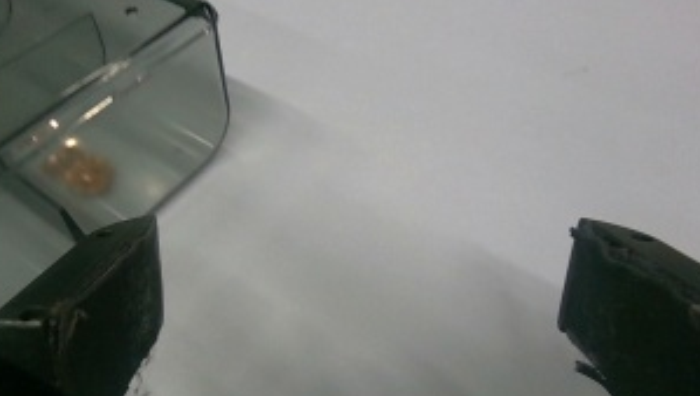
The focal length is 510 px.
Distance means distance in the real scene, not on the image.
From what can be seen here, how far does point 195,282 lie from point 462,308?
0.241 ft

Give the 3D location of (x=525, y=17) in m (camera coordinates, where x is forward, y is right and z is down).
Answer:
(0.227, 0.075, -0.077)

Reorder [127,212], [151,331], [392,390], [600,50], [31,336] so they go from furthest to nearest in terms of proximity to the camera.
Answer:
[600,50] > [127,212] > [392,390] > [151,331] > [31,336]

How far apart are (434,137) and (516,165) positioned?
0.093 ft

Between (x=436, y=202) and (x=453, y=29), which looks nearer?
(x=436, y=202)

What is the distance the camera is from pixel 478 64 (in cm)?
20.5

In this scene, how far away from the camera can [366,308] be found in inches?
5.38

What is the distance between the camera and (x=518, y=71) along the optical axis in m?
0.203

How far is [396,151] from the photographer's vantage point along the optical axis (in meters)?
0.174

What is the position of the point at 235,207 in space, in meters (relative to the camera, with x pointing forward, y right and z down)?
(0.156, -0.036, 0.003)

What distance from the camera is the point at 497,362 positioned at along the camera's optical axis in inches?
5.11

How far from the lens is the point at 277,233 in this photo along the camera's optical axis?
0.150 metres

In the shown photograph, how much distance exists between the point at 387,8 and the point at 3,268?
179 millimetres

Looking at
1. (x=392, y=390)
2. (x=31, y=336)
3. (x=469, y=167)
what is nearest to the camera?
(x=31, y=336)

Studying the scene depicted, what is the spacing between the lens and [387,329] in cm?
13.3

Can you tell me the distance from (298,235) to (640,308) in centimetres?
9.3

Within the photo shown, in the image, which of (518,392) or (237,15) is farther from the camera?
(237,15)

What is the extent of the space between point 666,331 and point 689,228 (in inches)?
4.12

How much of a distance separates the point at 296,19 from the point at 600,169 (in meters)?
0.133

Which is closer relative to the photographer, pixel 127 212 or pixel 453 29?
pixel 127 212

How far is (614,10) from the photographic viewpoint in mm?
233

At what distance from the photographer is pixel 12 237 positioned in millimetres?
143

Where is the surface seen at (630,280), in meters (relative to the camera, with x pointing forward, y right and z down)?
(0.079, 0.042, 0.012)
